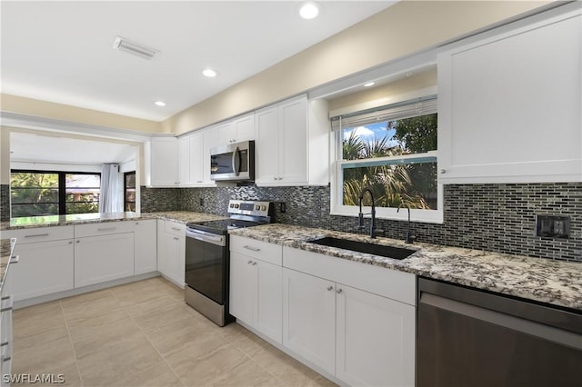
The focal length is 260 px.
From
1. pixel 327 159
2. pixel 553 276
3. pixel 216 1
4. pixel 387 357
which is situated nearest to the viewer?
pixel 553 276

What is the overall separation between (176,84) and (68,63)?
0.97 m

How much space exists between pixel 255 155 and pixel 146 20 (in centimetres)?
142

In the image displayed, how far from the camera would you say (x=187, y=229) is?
2.89 meters

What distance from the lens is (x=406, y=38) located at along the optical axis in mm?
1659

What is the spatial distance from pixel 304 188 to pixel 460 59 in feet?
5.28

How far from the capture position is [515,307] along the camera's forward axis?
3.45ft

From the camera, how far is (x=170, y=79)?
290 cm

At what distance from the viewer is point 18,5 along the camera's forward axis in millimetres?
1722

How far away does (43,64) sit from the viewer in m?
2.51

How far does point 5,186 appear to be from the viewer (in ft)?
10.2

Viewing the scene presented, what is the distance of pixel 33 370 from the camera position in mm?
1851

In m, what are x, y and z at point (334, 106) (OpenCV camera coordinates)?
(0.41, -0.82, 2.45)

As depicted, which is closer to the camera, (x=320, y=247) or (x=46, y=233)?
(x=320, y=247)

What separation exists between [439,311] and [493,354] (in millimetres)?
237

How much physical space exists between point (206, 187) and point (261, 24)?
264cm

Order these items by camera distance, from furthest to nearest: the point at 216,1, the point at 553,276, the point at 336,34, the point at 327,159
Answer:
the point at 327,159 > the point at 336,34 > the point at 216,1 > the point at 553,276

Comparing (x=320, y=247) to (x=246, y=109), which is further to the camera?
(x=246, y=109)

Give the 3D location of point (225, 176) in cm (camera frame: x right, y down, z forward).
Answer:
(-77, -20, 307)

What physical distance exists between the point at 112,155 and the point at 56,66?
162 inches

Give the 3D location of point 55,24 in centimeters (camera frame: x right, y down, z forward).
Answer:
(-174, -125, 192)

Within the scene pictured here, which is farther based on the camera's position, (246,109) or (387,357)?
(246,109)

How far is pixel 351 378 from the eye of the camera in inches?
62.0
